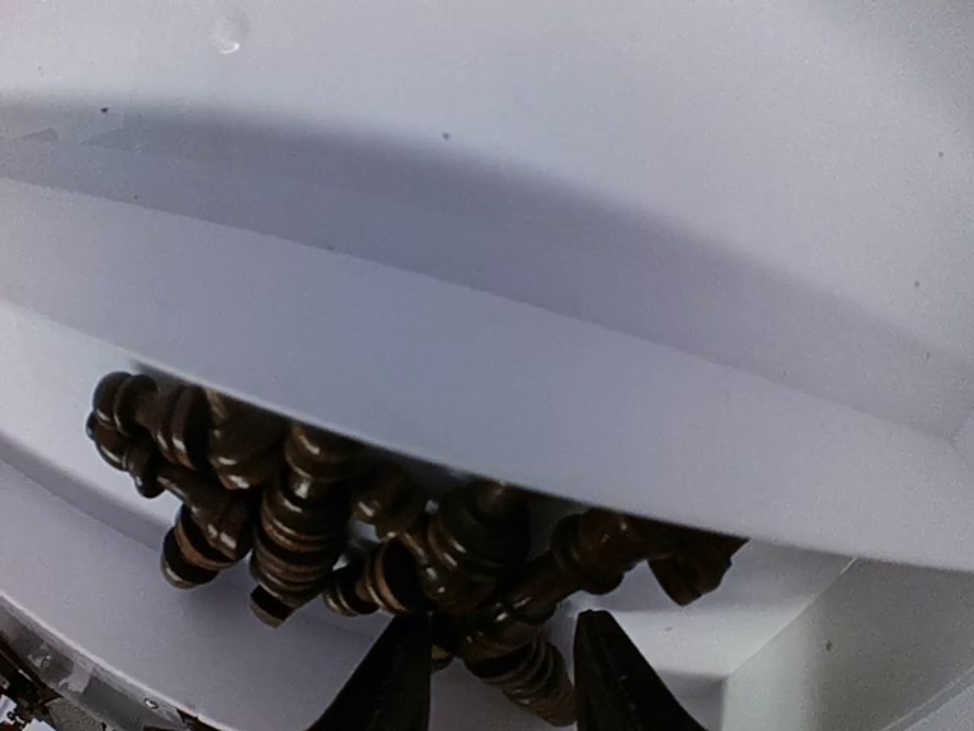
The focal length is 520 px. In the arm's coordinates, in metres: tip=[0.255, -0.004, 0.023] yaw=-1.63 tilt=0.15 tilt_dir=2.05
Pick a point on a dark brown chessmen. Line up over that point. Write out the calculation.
Dark brown chessmen: at (382, 533)
Going straight down, the gripper lands at: (503, 637)
Error right in the image ≈ -0.019 m
Error up in the image ≈ 0.030 m
Image right, in the arm's axes = (cos(yaw), sin(yaw)) = (cos(-1.63), sin(-1.63)) = (-0.059, -0.998)
Image up, in the arm's axes = (-sin(yaw), cos(yaw)) = (0.998, -0.059)
Move = error right × image right + error up × image up = -0.019 × (-0.059, -0.998) + 0.030 × (0.998, -0.059) = (0.031, 0.017) m
Target = tip + move = (0.255, -0.004) + (0.031, 0.017) = (0.286, 0.013) m
Distance to move = √(0.031² + 0.017²) = 0.035 m
Lined up before moving (within 0.02 m)? 0.035 ≥ 0.02, so no
